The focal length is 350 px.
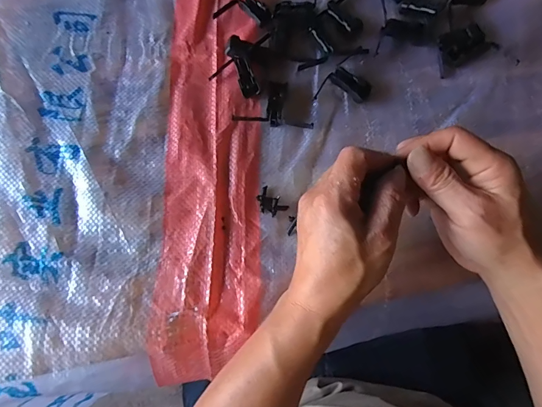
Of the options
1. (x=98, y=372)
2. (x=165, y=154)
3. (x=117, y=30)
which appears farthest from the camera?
(x=117, y=30)

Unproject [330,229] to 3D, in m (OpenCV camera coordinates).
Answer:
(0.039, 0.017, 0.231)

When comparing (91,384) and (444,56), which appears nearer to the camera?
(91,384)

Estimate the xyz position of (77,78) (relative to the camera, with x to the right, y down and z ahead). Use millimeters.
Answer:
(-212, -136, 383)

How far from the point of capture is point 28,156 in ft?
1.164

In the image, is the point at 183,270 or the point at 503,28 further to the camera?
the point at 503,28

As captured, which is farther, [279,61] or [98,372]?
[279,61]

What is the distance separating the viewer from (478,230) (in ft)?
0.790

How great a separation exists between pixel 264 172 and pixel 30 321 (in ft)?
0.822

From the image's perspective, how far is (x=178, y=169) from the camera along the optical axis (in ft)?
1.162

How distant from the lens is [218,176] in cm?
34.7

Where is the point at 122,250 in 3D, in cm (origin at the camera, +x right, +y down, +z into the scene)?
(-14.1, 4.5, 33.2)

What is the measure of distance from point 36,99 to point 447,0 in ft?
1.522

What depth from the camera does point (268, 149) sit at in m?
0.364

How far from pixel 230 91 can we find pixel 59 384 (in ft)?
1.045

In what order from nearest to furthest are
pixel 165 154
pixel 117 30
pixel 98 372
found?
pixel 98 372 < pixel 165 154 < pixel 117 30

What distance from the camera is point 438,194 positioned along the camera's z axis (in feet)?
0.826

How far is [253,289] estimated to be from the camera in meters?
0.319

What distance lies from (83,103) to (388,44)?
342mm

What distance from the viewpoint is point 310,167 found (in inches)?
14.17

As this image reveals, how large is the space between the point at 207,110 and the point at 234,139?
0.045 m

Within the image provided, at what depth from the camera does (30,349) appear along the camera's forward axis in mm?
302

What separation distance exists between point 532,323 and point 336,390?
0.747 ft
